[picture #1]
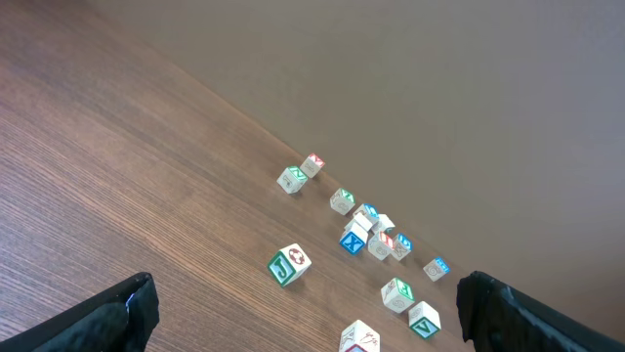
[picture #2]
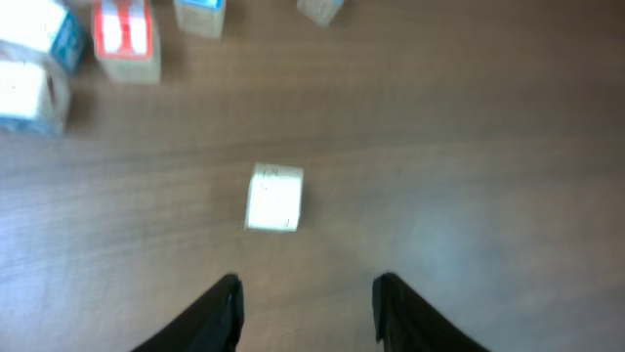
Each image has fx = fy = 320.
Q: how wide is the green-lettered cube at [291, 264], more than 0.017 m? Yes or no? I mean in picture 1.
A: yes
